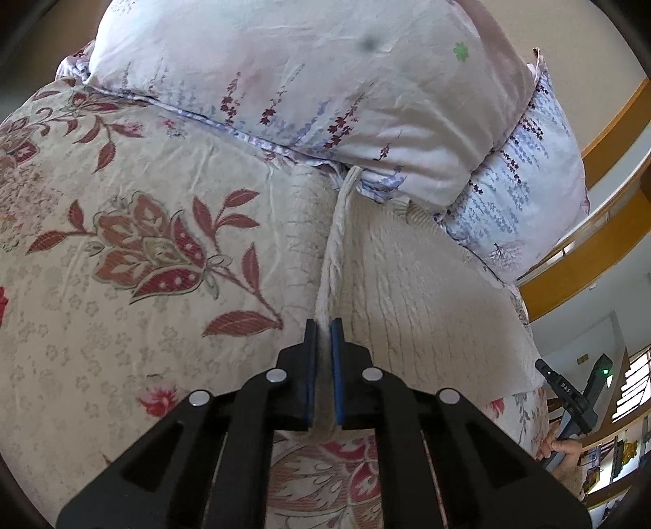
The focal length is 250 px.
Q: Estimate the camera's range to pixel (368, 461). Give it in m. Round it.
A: 0.12 metres.
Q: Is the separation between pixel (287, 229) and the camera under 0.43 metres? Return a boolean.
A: True
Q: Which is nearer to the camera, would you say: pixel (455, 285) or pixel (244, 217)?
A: Pixel (244, 217).
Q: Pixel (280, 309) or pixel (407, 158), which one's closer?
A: Pixel (280, 309).
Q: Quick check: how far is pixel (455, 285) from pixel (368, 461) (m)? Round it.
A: 0.25 metres.
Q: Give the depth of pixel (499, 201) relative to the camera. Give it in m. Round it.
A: 0.35 metres.
